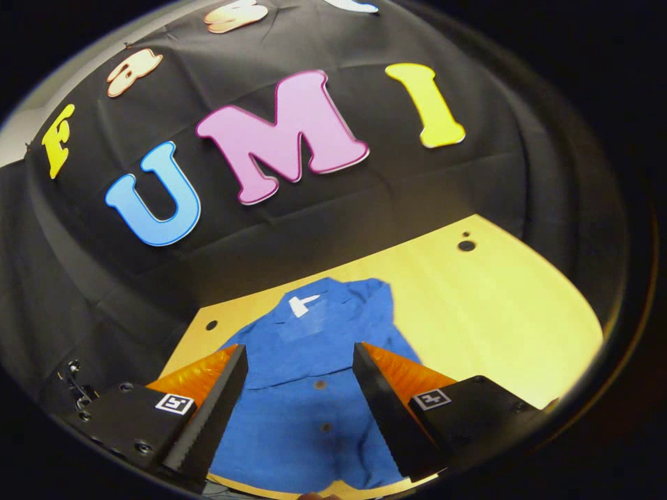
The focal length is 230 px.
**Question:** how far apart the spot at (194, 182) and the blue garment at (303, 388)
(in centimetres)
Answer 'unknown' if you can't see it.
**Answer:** 62.4

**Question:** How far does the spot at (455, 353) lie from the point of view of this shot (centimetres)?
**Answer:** 32.1

